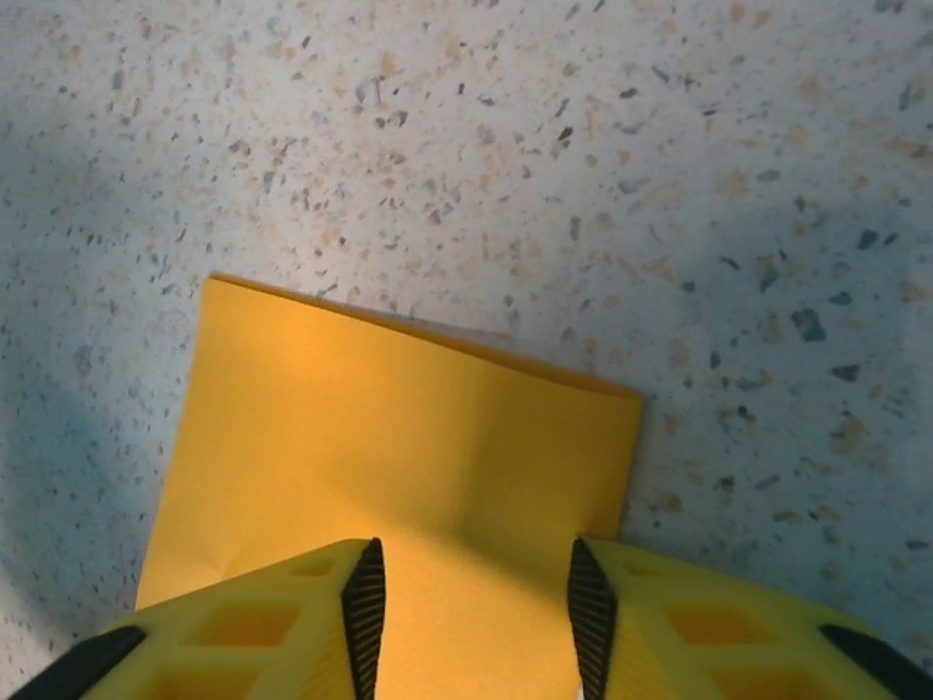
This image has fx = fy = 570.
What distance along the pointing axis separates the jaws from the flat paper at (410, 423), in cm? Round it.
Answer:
2 cm
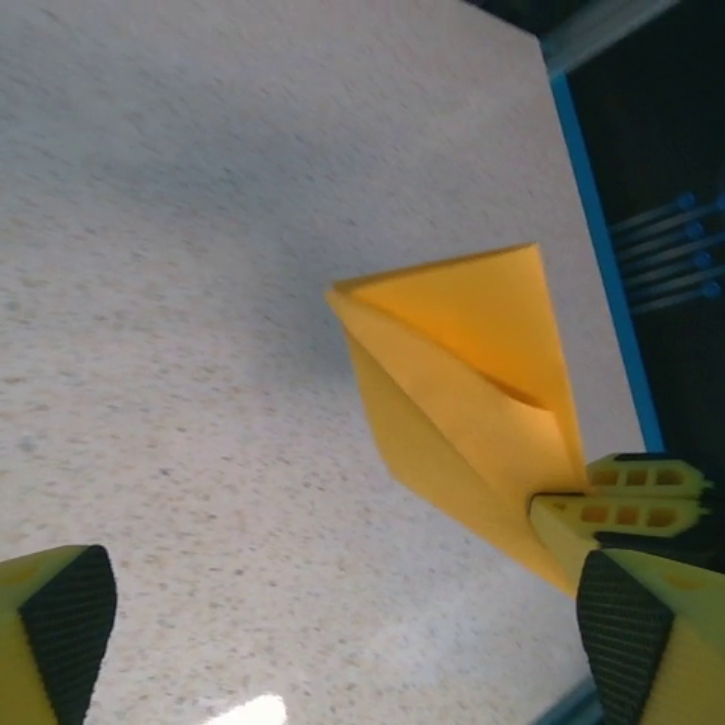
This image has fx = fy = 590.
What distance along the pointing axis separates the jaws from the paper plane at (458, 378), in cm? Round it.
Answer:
14 cm
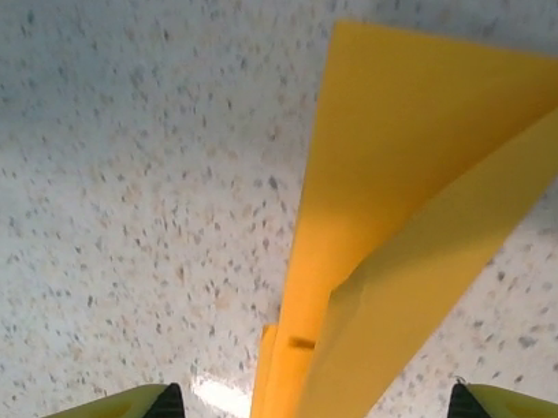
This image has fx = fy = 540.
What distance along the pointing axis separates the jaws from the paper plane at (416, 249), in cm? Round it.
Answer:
7 cm
